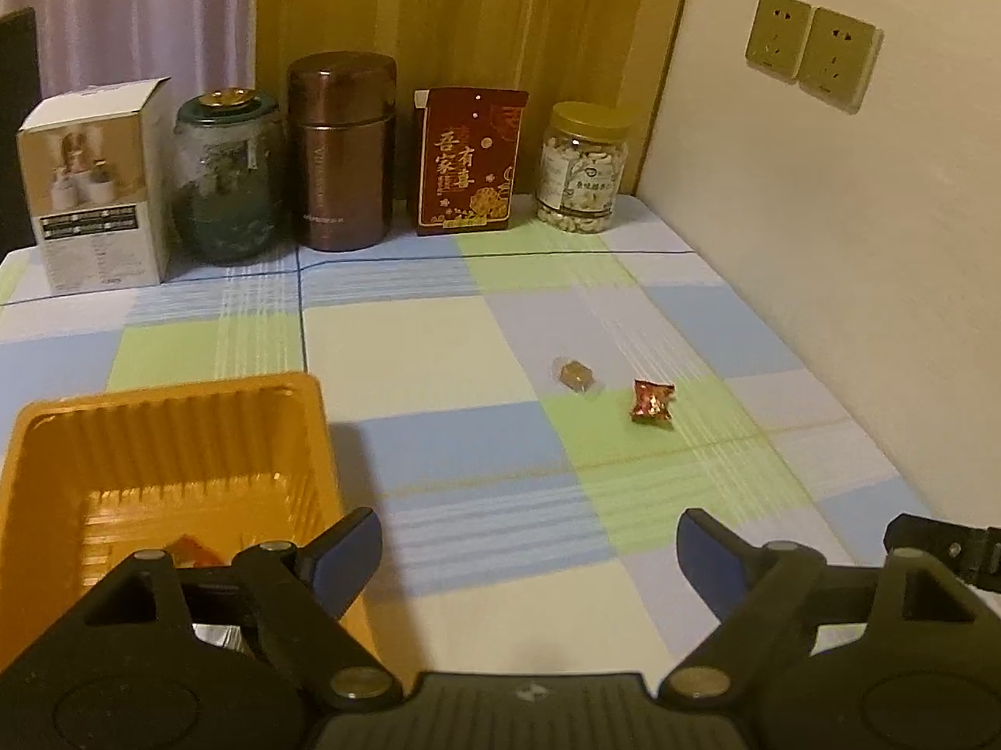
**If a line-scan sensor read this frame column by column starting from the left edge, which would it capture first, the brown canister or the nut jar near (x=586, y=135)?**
The brown canister.

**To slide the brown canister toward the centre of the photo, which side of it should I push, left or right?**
Left.

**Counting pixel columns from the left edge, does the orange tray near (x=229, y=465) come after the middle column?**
No.

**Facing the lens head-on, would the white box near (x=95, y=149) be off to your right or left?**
Right.

